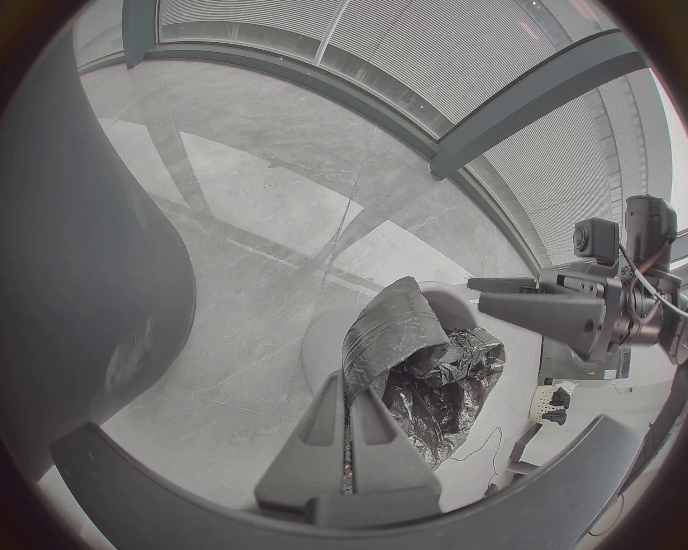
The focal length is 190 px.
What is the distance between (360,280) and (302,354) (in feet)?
0.658

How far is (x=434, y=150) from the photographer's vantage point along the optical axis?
2.005 ft

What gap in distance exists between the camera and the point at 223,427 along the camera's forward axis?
0.245m

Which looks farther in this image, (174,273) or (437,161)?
(437,161)

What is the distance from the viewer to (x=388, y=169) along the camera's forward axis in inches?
21.25

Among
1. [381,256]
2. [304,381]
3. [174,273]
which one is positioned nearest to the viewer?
[174,273]

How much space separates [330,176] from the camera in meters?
0.442

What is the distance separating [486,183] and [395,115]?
530 millimetres

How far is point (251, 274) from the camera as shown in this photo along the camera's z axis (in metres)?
0.327

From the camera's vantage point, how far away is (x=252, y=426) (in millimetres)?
268

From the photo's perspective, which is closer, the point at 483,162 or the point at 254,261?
the point at 254,261

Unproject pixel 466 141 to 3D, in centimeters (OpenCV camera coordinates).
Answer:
(42.4, -46.6, 48.1)

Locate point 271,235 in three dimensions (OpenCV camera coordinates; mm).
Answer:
(-145, -82, 356)

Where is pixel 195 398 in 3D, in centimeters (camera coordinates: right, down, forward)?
(-26.7, 22.1, 23.8)

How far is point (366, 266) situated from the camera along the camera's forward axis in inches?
17.12

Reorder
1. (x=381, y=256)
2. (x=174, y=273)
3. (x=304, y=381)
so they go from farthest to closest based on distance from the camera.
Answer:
1. (x=381, y=256)
2. (x=304, y=381)
3. (x=174, y=273)

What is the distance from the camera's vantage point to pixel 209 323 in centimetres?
27.9

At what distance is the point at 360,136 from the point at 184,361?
75.3cm

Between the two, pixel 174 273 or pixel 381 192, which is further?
pixel 381 192

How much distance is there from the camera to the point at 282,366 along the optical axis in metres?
0.318

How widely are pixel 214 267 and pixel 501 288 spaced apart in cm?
41.8

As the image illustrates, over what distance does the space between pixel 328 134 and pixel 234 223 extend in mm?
386

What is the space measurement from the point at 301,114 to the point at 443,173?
55.4 centimetres
